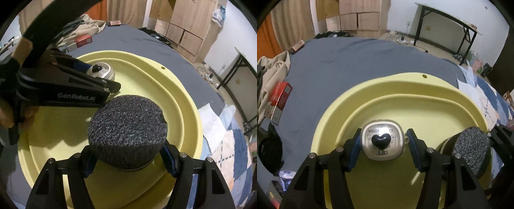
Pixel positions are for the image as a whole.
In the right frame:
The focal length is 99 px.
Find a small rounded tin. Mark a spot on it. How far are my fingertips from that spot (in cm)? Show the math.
Where the fingertips would meet: pixel (384, 131), depth ≈ 13.1 cm
Small rounded tin: pixel (382, 142), depth ≈ 7.9 cm
Forward = object depth - fingertip depth = 7.9 - 13.1 = -5.2 cm
Right of the fingertips ≈ -0.1 cm
Down from the fingertips ≈ -0.4 cm
Distance = √(forward² + right² + down²) = √((-5.2)² + (-0.1)² + (-0.4)²) = 5.2 cm
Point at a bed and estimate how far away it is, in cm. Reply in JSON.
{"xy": [340, 61], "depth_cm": 16.9}
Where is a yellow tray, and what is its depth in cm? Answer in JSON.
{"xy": [347, 103], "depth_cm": 9.5}
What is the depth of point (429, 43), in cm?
133.7
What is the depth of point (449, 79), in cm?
16.9
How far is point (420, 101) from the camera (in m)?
0.114
